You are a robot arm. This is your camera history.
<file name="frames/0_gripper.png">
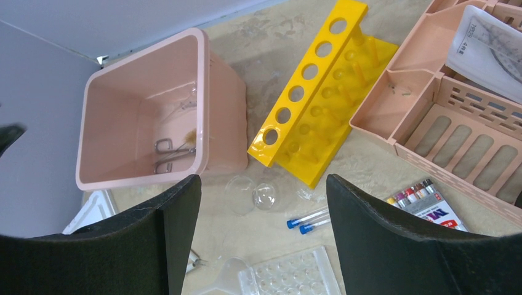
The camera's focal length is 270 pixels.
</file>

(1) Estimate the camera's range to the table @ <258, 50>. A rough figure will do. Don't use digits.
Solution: Forty-nine centimetres
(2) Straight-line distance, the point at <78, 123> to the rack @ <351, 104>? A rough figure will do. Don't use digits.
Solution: Seventy-five centimetres
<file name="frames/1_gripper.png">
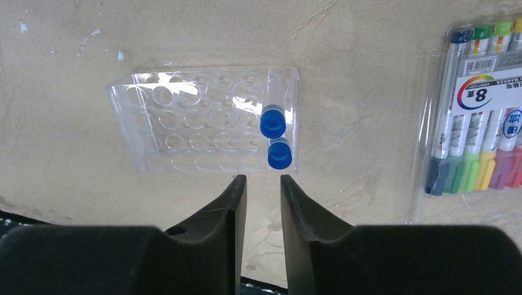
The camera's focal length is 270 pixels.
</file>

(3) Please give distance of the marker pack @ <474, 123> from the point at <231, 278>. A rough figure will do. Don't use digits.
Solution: Twenty-two centimetres
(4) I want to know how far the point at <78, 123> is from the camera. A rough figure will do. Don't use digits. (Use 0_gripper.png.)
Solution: Seventy-five centimetres
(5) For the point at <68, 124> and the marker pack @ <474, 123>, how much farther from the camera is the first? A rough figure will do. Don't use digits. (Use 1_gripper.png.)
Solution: Four centimetres
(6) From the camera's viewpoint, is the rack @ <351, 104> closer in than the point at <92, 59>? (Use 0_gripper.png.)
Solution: Yes
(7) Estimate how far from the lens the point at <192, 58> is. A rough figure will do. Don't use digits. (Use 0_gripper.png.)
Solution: Forty-three centimetres
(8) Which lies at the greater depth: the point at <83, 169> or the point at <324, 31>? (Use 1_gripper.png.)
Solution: The point at <83, 169>
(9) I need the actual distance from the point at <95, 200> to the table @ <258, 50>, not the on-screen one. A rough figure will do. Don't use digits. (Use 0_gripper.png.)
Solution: Fifty-three centimetres
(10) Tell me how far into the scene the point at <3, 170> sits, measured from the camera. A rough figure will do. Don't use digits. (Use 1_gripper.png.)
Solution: Twenty-seven centimetres
